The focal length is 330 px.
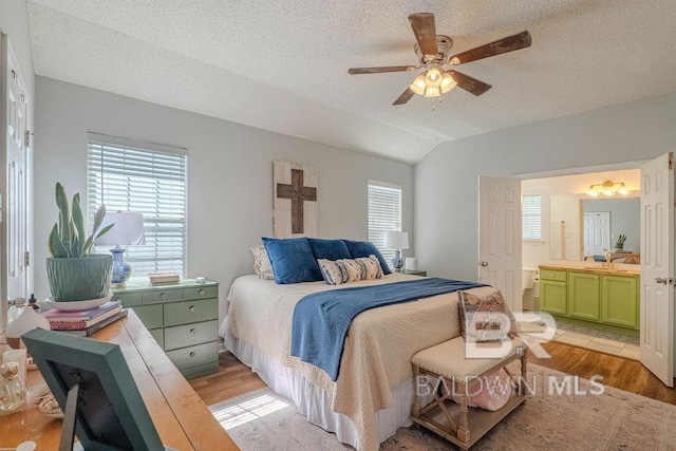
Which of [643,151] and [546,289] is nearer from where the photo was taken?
[643,151]

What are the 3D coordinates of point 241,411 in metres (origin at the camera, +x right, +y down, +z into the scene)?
(-0.72, 1.39, 2.46)

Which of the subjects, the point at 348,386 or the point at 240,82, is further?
the point at 240,82

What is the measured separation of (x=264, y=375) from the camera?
115 inches

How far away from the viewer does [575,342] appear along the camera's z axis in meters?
4.04

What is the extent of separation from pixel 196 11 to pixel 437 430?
10.4 feet

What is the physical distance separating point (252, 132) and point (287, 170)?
60 centimetres

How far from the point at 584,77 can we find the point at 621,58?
33 centimetres

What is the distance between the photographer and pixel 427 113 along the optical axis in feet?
13.3

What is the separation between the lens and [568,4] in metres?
2.12

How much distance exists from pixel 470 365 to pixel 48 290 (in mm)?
3241

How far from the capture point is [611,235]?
16.0ft

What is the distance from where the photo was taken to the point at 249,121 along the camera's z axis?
12.3ft

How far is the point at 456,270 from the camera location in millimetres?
4957

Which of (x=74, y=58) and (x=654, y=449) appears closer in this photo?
(x=654, y=449)

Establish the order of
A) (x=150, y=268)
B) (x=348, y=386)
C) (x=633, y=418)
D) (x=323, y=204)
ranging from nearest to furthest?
1. (x=348, y=386)
2. (x=633, y=418)
3. (x=150, y=268)
4. (x=323, y=204)

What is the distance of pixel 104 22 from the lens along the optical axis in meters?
2.34

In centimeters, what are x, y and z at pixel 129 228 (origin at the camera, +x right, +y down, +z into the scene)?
(-166, 3, 263)

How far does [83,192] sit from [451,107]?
3792 mm

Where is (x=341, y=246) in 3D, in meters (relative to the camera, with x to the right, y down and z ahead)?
(0.04, 0.24, 3.77)

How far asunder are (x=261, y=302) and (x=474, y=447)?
192cm

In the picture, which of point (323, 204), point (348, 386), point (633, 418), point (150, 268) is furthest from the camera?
point (323, 204)

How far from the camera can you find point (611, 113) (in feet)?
11.9
